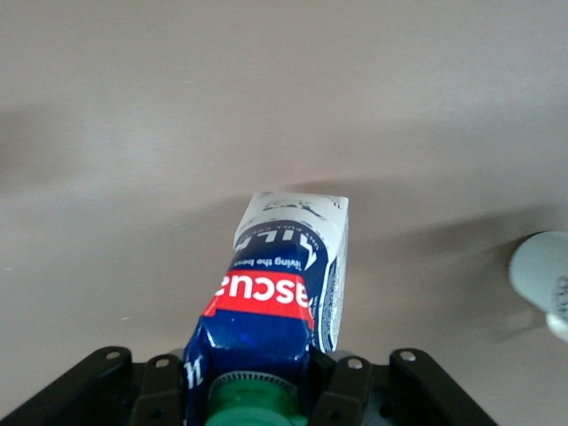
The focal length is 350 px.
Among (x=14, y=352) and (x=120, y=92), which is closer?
(x=120, y=92)

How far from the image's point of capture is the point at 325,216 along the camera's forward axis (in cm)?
20.5

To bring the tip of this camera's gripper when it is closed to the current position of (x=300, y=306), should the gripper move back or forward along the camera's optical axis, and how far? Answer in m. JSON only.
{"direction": "back", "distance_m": 0.041}

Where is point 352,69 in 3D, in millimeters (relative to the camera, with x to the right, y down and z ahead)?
(61, -137, 318)

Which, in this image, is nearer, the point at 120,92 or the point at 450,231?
the point at 120,92

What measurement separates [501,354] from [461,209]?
0.175 meters

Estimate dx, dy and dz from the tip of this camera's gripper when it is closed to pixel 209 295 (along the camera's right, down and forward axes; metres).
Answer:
(-0.072, 0.021, 0.200)

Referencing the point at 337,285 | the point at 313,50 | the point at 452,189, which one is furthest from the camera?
the point at 452,189

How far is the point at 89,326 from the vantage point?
14.73 inches

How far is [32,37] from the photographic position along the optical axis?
31.5 cm

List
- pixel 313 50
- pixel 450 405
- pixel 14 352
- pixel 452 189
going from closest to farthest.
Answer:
pixel 450 405, pixel 313 50, pixel 452 189, pixel 14 352

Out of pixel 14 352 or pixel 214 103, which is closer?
pixel 214 103

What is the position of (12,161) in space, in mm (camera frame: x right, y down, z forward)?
(-272, -55, 339)

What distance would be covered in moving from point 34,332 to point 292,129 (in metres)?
0.358

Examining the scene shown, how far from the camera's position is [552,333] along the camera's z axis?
371 mm

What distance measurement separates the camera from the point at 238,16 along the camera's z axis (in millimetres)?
310

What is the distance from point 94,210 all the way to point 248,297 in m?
0.291

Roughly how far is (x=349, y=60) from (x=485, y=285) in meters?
0.268

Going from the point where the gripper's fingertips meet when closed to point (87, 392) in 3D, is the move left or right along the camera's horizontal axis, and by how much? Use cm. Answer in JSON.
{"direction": "left", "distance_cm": 4.4}

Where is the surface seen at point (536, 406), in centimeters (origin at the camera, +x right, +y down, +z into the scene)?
(28.5, 21.7, 39.0)

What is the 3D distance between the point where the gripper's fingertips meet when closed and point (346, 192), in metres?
0.209

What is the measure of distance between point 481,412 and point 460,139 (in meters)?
0.300

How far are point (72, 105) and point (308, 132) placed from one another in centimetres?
22.8

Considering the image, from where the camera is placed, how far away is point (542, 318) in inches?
14.47

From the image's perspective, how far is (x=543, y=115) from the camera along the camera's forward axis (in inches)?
12.77

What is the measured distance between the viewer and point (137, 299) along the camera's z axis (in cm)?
36.7

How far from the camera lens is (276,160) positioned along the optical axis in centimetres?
33.5
